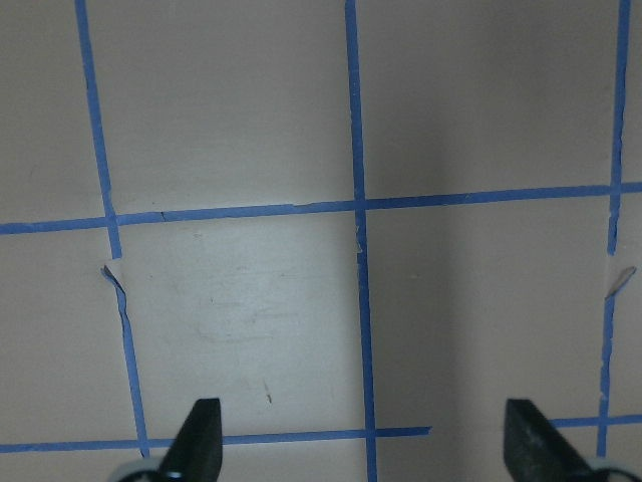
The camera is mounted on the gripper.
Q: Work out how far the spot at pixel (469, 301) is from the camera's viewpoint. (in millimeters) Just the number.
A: 461
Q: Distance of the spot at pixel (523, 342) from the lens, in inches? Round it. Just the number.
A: 18
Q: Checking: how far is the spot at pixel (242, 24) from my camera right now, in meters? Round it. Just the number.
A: 0.42
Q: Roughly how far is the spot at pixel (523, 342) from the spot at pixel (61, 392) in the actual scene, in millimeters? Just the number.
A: 478
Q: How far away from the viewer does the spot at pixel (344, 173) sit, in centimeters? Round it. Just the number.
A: 44
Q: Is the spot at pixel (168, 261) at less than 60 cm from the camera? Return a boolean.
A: true
